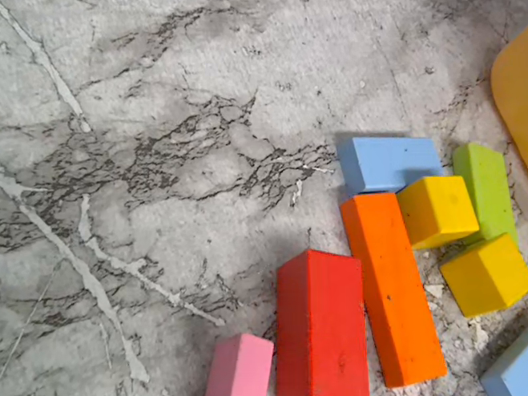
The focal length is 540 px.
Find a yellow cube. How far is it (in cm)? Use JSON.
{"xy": [433, 202], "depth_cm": 27.0}
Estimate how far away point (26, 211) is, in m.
0.210
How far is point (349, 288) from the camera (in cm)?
22.9
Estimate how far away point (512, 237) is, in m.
0.309
